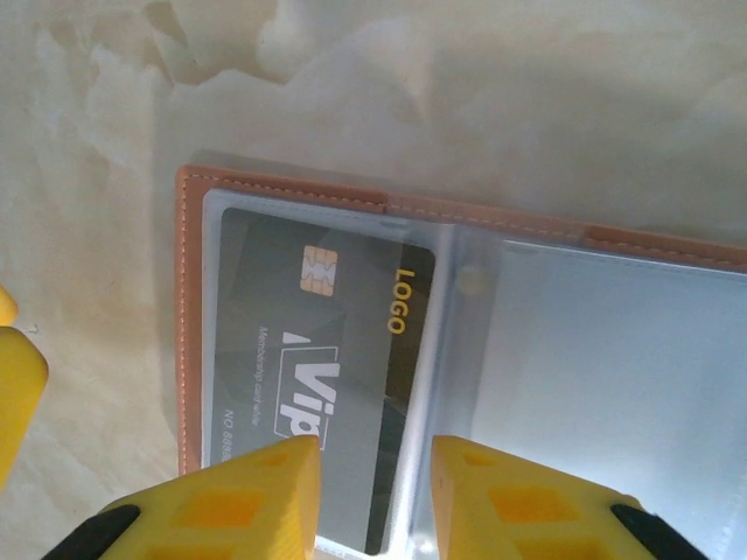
Measuring x from the photo's centre, increasing to the left, is the card holder @ [585, 350]'s horizontal error positive or negative?
Negative.
Moving the card holder @ [585, 350] the least distance sideways to touch a side border, which border, right or left, would it touch?
Right.
